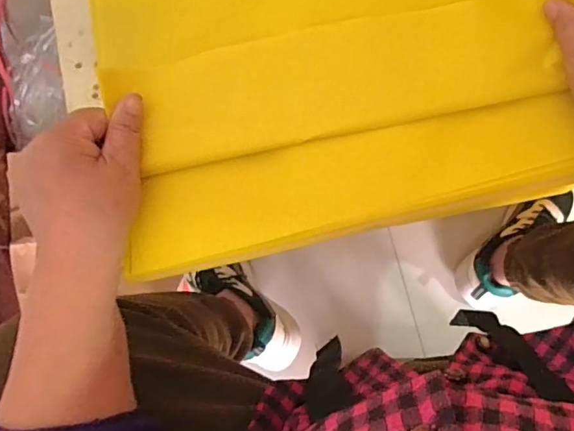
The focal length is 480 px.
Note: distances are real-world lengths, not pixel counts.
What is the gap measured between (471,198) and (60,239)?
0.27 m

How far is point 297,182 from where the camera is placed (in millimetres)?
335

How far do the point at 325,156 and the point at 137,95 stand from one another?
0.14 metres

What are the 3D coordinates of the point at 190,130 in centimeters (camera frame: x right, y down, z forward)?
(-6.5, -6.2, 35.1)

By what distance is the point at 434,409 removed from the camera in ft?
0.69

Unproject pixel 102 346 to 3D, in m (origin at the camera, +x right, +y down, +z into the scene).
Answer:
(-0.107, 0.077, 0.316)

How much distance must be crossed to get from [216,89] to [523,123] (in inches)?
8.82

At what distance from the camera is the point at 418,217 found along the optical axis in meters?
0.33

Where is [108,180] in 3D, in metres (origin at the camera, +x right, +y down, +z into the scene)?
(-0.110, -0.024, 0.326)

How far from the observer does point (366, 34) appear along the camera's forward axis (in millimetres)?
330

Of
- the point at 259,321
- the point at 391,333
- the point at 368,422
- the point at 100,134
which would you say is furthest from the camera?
the point at 391,333

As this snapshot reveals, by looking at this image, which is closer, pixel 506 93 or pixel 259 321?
pixel 506 93

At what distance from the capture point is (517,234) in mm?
672

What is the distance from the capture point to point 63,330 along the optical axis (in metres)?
0.31

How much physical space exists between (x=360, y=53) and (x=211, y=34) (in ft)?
0.36

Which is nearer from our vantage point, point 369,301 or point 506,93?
point 506,93

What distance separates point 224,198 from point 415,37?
17.9 centimetres

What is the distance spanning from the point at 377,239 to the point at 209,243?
52.5 centimetres

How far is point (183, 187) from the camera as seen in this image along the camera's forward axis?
13.86 inches

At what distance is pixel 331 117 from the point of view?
331 millimetres

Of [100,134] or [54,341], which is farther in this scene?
[100,134]

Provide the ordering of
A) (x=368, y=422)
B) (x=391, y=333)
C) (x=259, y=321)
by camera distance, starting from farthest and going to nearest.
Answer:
(x=391, y=333) → (x=259, y=321) → (x=368, y=422)

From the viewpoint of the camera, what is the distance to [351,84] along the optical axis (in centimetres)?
32.9
